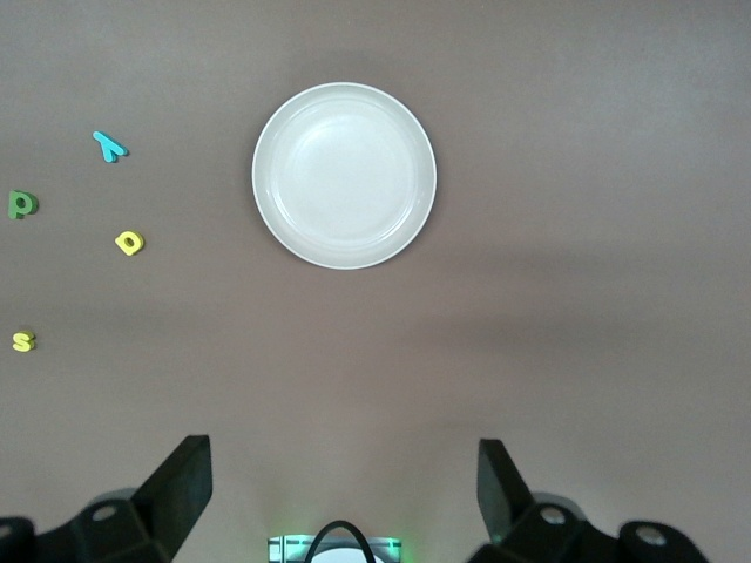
**From the tips of the fingers, how far is it to the plate @ <343, 158>?**
Roughly 39.4 cm

